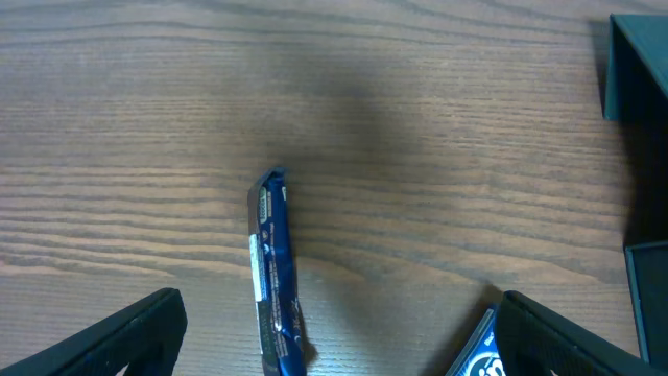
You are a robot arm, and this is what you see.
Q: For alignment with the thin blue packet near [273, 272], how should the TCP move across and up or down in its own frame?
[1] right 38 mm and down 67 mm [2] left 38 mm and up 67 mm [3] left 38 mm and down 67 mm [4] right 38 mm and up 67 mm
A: 3
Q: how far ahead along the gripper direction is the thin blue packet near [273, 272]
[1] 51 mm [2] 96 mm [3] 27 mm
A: 2
